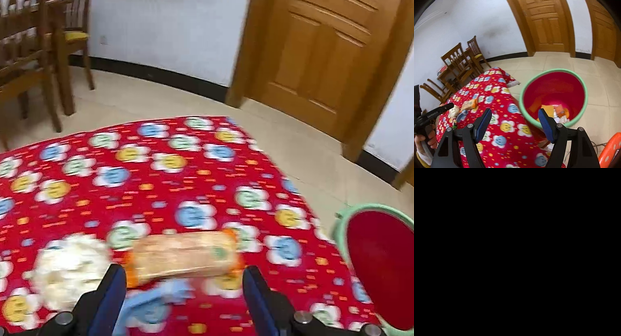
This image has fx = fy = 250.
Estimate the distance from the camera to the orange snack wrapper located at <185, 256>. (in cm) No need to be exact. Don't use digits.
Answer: nineteen centimetres
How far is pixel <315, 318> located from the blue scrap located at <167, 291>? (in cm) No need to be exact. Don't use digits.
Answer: thirteen centimetres
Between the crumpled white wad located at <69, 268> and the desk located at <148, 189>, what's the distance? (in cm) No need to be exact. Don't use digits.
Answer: fourteen centimetres
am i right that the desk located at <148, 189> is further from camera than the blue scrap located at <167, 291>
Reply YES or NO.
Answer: YES
